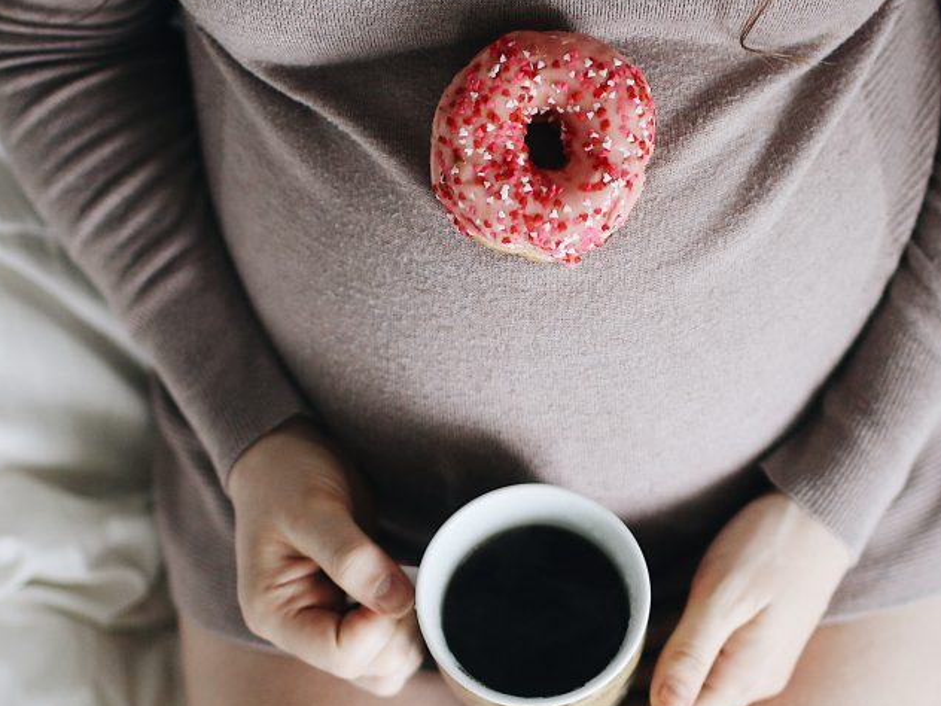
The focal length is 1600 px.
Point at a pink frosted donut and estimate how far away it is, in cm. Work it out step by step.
Location: (542, 145)
Opposite edges: (481, 243), (608, 43)
Span in the image = √((608 - 481)² + (243 - 43)²) = 237 px
Real span ≈ 8.4 cm
Distance from the camera = focal length · real span / span in the image = 1600 · 8.4 / 237 = 56.7 cm
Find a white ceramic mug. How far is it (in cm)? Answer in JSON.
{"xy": [512, 516], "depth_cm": 62.6}
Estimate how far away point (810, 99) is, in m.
0.64
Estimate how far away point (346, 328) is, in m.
0.66
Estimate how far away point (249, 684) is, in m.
0.72
